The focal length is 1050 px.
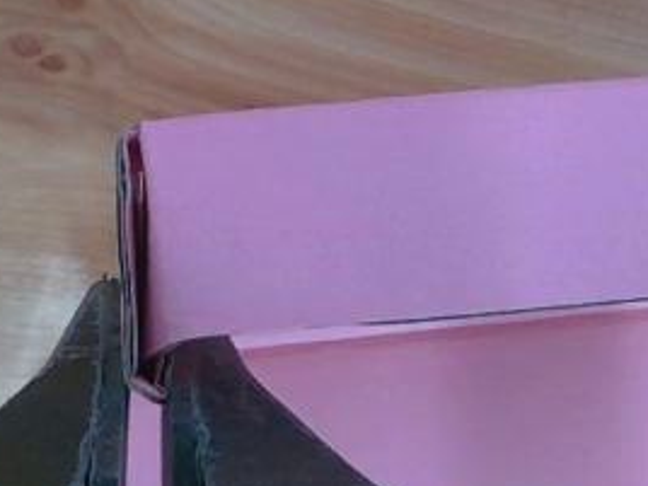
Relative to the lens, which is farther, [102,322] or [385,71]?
[385,71]

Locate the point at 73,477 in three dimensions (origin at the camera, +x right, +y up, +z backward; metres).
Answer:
(-0.019, -0.018, -0.080)

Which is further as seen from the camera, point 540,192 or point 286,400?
point 286,400

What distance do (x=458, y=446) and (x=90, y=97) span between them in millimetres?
86

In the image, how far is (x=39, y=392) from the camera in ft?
0.325

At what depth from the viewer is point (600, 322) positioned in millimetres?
196

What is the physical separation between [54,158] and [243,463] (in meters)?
0.096

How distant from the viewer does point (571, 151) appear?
0.354 ft

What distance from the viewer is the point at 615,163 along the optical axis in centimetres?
10.8

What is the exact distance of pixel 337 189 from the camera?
0.103 meters

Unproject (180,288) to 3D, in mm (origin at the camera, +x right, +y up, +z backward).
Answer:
(-14, -4, -100)

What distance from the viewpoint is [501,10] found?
0.644 ft

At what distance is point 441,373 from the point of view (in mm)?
189

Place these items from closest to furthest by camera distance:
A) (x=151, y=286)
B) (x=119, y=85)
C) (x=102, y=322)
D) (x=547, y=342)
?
(x=151, y=286) < (x=102, y=322) < (x=119, y=85) < (x=547, y=342)

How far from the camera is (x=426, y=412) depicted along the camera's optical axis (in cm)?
18.7

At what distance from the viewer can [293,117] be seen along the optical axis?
0.104 meters

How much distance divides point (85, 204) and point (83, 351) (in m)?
0.066

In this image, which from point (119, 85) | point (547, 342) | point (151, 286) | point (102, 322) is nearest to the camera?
point (151, 286)

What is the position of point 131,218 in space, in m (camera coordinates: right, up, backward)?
(-0.019, 0.002, -0.101)

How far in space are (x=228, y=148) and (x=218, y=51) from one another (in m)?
0.077

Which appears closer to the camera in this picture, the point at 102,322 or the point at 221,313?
the point at 221,313

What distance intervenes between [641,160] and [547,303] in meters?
0.018
